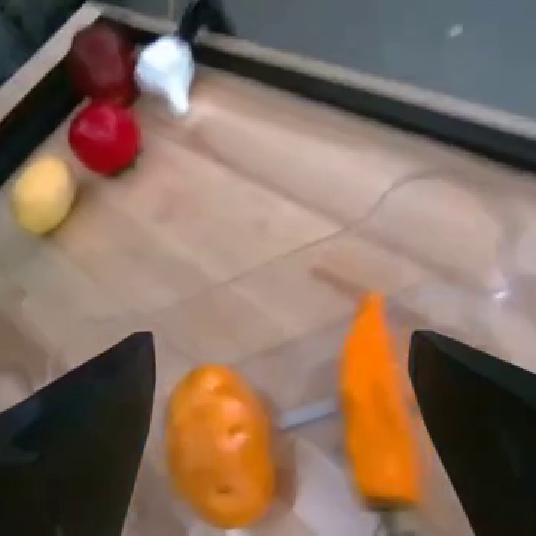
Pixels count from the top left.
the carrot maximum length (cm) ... 11.4
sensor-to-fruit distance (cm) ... 27.3
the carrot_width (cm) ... 3.4
